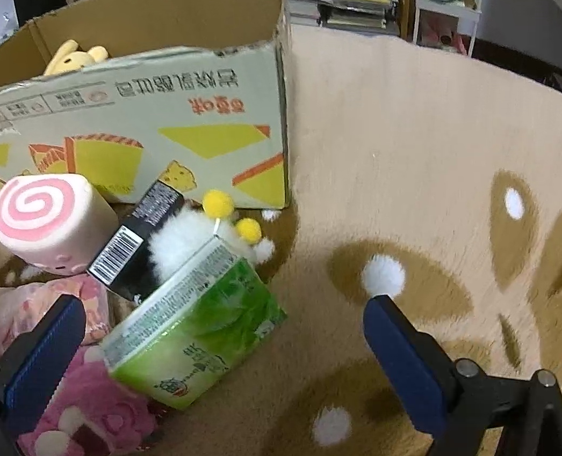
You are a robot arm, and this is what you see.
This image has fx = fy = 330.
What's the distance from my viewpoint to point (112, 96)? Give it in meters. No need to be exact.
0.13 meters
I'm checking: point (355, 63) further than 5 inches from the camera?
Yes
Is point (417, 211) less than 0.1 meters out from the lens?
No
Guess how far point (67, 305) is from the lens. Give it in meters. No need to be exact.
0.09 meters
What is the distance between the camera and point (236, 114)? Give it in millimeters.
145 millimeters
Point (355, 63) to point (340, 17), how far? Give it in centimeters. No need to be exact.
73 centimeters
